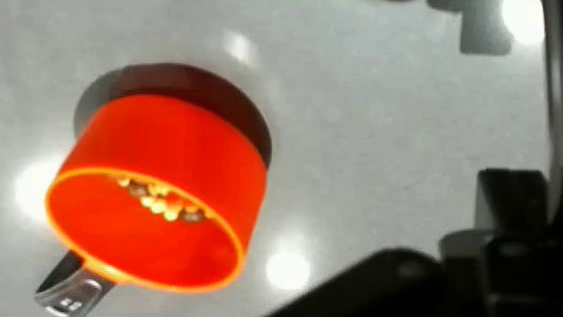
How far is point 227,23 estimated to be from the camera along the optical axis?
0.226m

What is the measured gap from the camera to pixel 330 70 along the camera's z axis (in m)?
0.231

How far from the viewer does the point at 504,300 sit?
0.337ft

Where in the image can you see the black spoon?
[560,55]

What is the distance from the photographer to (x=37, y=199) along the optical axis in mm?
278

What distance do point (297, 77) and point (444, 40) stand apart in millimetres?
48

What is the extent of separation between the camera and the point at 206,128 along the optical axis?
0.222 meters

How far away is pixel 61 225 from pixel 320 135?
0.085 metres

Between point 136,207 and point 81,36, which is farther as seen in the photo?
point 136,207

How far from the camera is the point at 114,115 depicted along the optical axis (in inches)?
8.90

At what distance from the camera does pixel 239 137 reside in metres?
0.229

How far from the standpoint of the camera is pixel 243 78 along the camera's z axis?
23.6cm

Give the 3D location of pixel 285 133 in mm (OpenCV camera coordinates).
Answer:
(2, -8, 248)

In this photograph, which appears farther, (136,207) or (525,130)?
(136,207)

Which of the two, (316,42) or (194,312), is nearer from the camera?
(316,42)

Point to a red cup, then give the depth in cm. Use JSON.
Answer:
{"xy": [184, 136], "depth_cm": 21.7}

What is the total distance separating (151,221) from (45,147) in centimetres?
4.3

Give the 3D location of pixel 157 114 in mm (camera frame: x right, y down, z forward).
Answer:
(-35, -13, 221)
